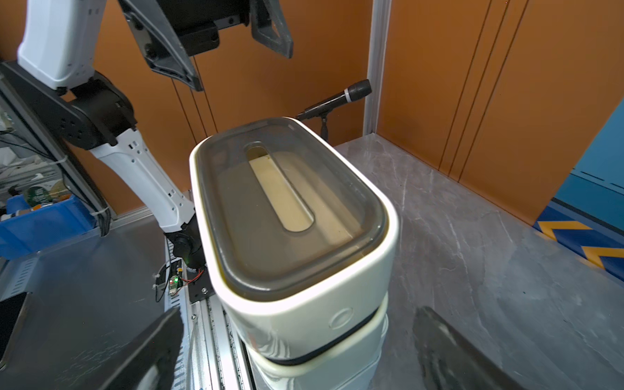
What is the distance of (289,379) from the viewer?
0.524ft

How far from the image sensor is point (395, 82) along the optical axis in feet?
2.82

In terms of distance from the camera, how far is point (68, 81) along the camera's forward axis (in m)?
0.30

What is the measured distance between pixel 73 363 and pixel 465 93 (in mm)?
1066

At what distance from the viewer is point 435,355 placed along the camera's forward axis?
8.6 cm

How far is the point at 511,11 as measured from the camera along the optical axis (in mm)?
521

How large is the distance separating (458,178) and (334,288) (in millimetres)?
803

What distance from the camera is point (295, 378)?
0.16m

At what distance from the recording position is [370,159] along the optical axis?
0.87 m

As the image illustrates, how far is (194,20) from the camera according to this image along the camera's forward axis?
20.5 cm

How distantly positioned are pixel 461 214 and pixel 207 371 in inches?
26.81

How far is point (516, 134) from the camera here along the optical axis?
1.965 feet

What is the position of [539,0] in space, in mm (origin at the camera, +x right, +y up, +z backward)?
(451, 360, -482)

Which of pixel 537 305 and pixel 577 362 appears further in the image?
pixel 537 305

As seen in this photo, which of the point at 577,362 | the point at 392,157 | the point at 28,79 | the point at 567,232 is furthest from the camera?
the point at 392,157

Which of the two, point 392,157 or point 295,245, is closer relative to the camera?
point 295,245

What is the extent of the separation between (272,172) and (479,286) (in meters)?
0.54

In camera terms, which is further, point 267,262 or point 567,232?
point 567,232

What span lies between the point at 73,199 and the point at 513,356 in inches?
41.24

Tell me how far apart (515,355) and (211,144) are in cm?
56.9

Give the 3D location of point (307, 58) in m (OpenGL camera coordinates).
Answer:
(-0.016, 0.422, -0.764)

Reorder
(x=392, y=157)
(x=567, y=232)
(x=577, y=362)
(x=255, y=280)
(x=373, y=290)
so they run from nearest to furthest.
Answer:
(x=255, y=280) → (x=373, y=290) → (x=577, y=362) → (x=567, y=232) → (x=392, y=157)

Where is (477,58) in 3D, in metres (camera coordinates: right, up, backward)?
(0.416, 0.323, -0.609)
